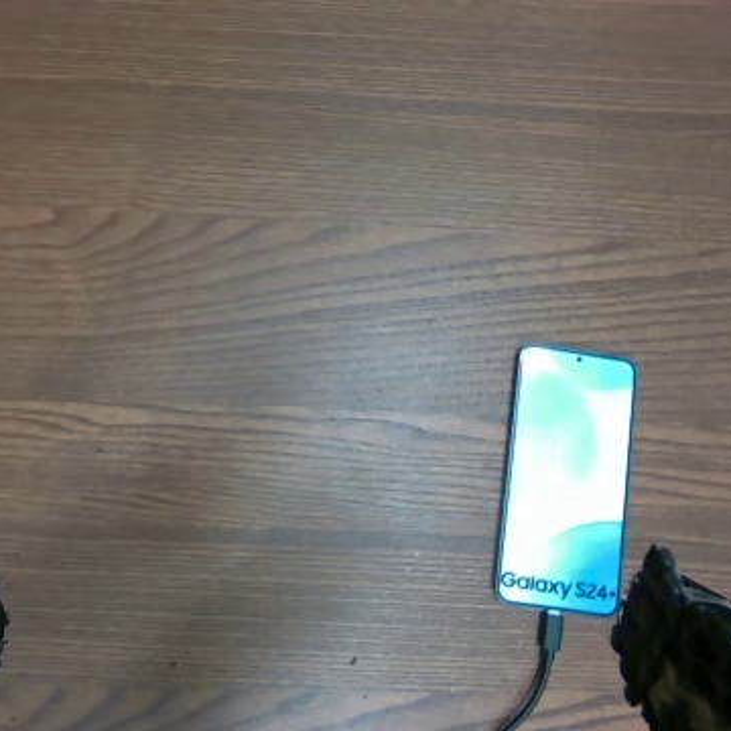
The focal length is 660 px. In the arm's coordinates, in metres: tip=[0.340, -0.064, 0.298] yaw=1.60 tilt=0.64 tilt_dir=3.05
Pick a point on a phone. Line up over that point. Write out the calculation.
Phone: at (561, 539)
Where the gripper would land: (275, 512)
Offset right in the image: about 0.171 m
Offset up in the image: about -0.015 m
Image right, in the arm's axes = (cos(yaw), sin(yaw)) = (cos(1.60), sin(1.60)) = (-0.029, 1.000)
Image up, in the arm's axes = (-sin(yaw), cos(yaw)) = (-1.000, -0.029)
Move = offset right * image right + offset up * image up = 0.171 * (-0.029, 1.000) + (-0.015) * (-1.000, -0.029) = (0.010, 0.171) m
New position = tip + move = (0.340, -0.064) + (0.010, 0.171) = (0.350, 0.107) m
Distance to move = sqrt(0.010^2 + 0.171^2) = 0.171 m
Lined up before the move (within 0.02 m)? 0.171 >= 0.02, so no
